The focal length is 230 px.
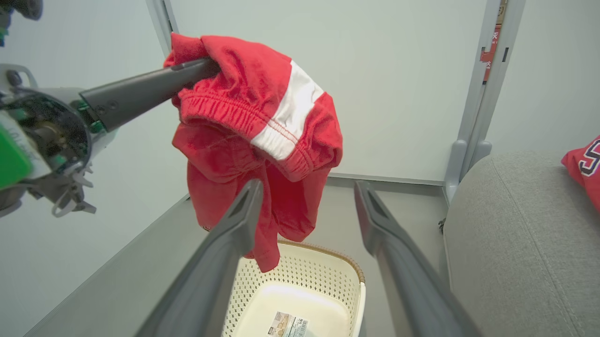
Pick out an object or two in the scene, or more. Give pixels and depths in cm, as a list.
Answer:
- shorts (235, 98): 14.3 cm

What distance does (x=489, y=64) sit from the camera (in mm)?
591

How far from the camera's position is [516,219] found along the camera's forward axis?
30.6 cm

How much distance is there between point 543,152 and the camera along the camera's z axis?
0.391m

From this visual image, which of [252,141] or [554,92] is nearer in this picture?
[252,141]

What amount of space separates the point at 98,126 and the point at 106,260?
739 mm

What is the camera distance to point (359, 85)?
724mm

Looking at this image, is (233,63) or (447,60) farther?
(447,60)

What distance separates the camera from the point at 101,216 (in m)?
0.626

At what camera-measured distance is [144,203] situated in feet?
2.410

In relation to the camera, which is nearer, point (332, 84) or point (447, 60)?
point (447, 60)

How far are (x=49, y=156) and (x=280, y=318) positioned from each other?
1.830ft

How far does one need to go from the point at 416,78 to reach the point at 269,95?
671 mm

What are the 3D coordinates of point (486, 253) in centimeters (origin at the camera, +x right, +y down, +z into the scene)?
(26.9, 12.3, 32.2)

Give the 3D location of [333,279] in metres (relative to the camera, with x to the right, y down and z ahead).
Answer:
(0.079, 0.252, 0.519)

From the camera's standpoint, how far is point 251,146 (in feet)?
0.537

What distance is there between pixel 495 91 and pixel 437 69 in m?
0.166

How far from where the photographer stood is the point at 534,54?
54.3cm
